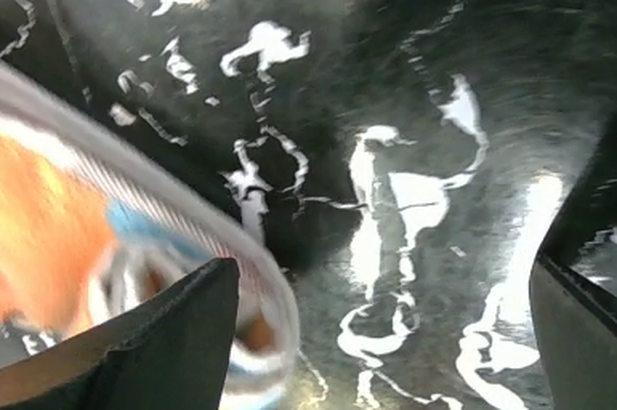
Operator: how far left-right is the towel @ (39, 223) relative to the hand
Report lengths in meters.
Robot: left by 0.10m
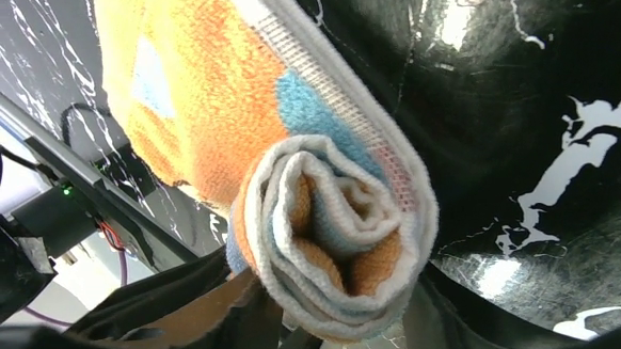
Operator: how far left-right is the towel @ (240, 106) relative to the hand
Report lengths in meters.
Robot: left by 0.03m
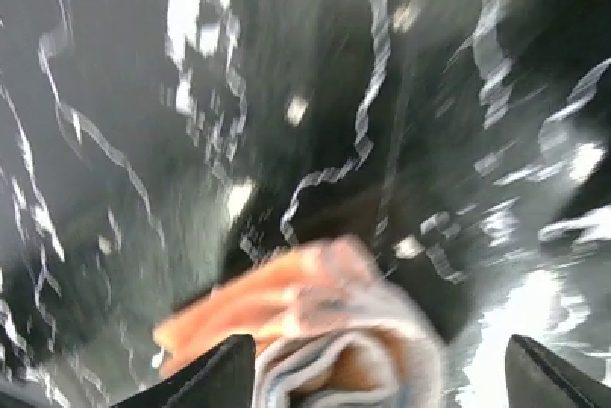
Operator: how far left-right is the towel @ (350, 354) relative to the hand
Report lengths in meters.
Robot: left by 0.01m
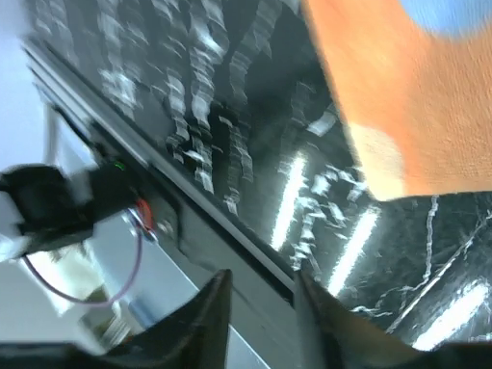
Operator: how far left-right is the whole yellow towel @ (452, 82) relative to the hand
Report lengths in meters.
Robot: right by 0.07m
